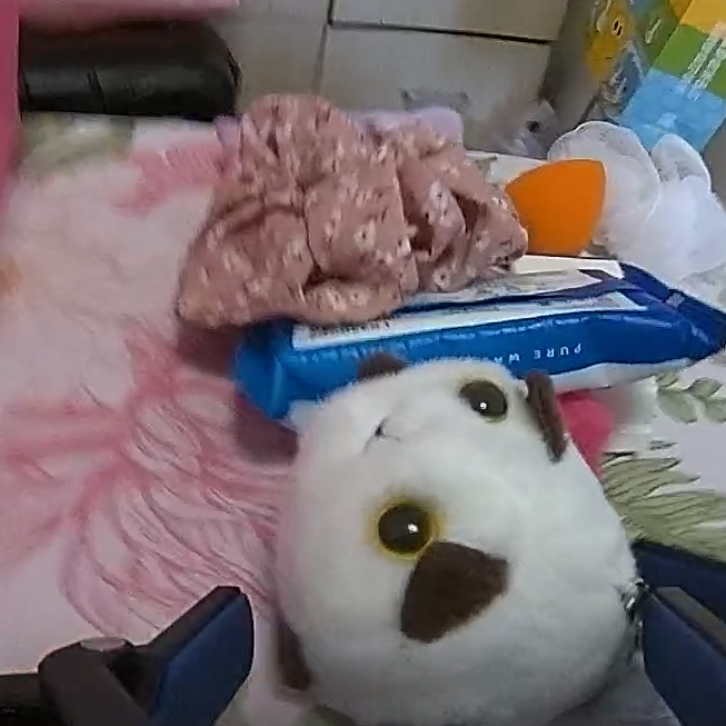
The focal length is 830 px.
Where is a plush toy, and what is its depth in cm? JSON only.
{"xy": [448, 546], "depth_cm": 12.6}
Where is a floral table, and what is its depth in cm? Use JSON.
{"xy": [76, 435], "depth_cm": 21.5}
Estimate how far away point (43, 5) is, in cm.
69.9
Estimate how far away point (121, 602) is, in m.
0.182
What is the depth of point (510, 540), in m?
0.129
